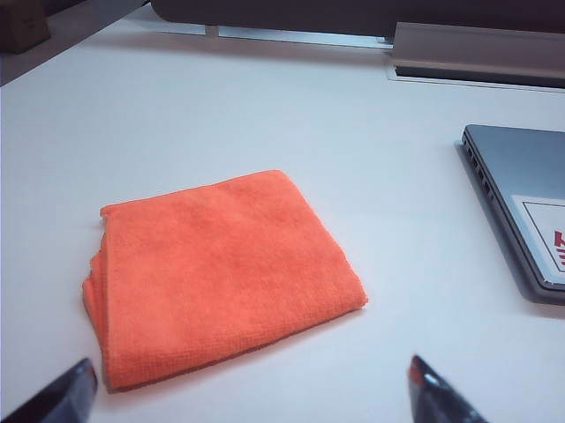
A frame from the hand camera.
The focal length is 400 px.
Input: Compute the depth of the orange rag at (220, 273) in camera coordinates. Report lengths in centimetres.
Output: ~25.8 centimetres
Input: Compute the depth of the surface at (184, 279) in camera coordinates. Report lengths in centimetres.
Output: ~25.2 centimetres
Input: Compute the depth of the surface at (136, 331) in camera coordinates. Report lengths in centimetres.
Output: ~21.5 centimetres
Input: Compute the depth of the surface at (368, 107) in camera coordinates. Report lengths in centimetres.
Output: ~51.5 centimetres
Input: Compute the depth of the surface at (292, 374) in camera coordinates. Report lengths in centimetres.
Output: ~22.1 centimetres
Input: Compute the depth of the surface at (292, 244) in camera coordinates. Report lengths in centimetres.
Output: ~28.1 centimetres
